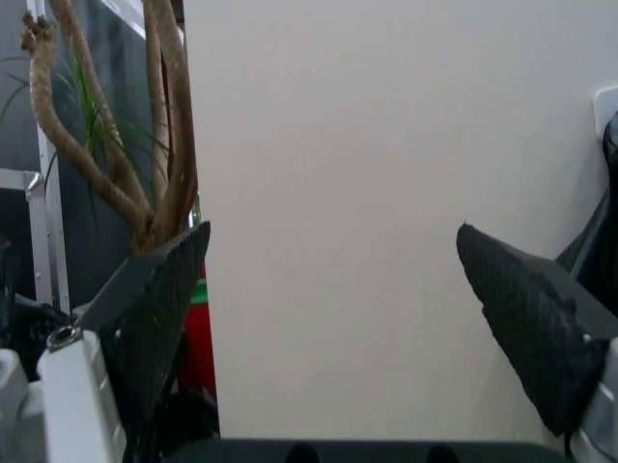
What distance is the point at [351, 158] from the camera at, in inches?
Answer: 18.6 inches
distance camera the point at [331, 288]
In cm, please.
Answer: 48.0 centimeters
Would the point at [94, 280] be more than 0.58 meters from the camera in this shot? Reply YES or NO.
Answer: YES
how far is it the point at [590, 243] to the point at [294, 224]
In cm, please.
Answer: 37.5 centimeters
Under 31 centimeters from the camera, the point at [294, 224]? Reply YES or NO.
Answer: NO
